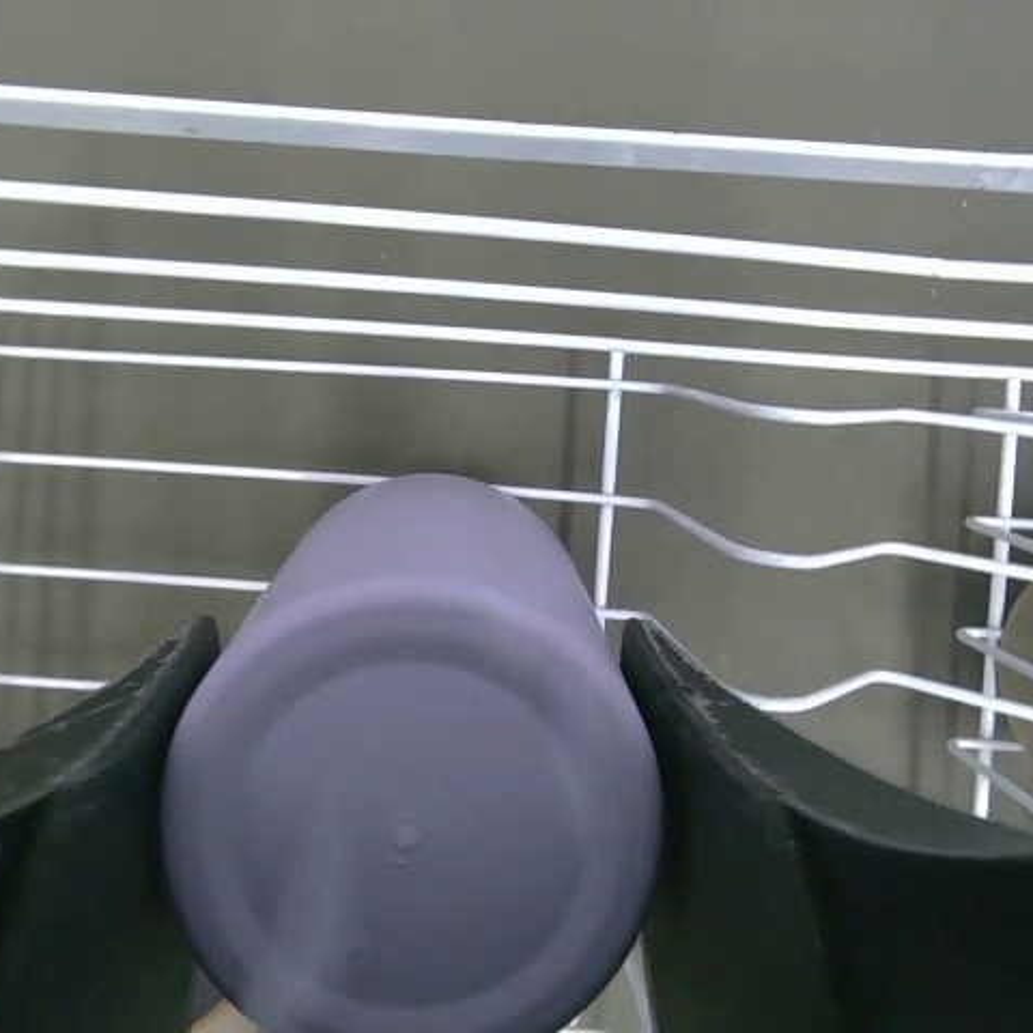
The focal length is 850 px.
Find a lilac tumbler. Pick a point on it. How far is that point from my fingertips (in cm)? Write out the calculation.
Where the fingertips would meet: pixel (428, 638), depth ≈ 14.9 cm
Lilac tumbler: pixel (418, 797), depth ≈ 9.5 cm
Ahead = object depth - fingertip depth = 9.5 - 14.9 = -5.4 cm
Right of the fingertips ≈ 0.0 cm
Down from the fingertips ≈ 1.1 cm
Straight-line distance = √(ahead² + right² + down²) = √((-5.4)² + 0.0² + 1.1²) = 5.5 cm
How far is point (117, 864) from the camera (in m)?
0.087
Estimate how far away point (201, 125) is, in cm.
14.2
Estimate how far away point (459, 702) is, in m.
0.095
